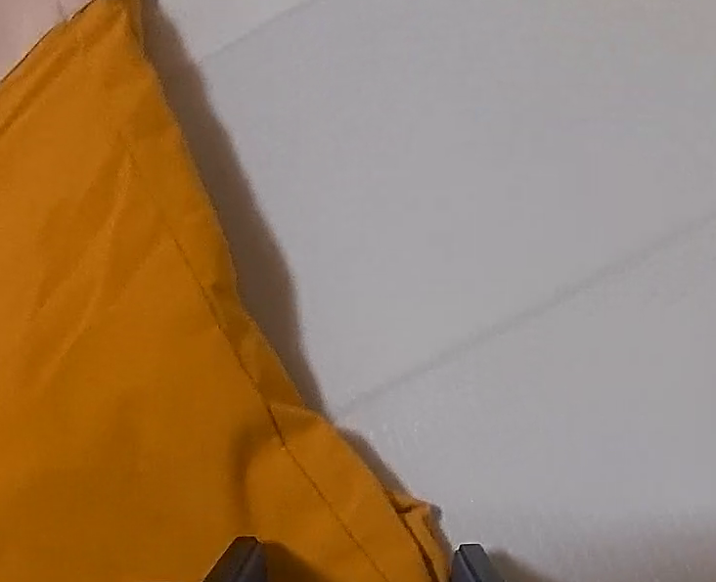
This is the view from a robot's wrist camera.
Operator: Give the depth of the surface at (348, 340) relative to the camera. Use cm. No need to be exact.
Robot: about 20 cm
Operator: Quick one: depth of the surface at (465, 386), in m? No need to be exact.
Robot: about 0.18 m
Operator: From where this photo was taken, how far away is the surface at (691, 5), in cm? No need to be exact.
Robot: about 22 cm
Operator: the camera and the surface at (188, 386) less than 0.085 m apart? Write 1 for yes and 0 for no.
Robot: 0
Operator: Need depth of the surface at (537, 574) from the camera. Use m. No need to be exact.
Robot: about 0.16 m
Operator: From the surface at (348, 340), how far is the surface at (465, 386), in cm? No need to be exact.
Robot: about 4 cm
